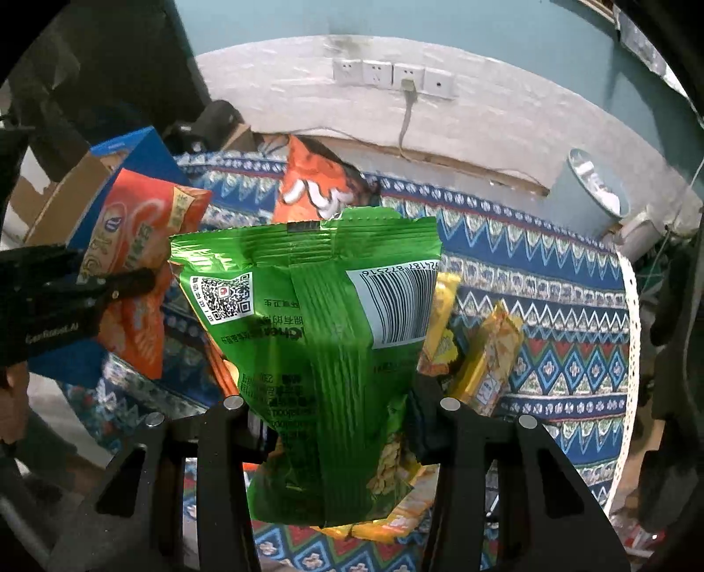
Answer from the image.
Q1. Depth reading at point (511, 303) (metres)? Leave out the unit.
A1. 0.233

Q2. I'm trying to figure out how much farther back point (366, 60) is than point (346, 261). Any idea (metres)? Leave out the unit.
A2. 0.475

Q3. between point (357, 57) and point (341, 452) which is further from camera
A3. point (357, 57)

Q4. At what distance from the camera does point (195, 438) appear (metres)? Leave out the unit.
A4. 0.063

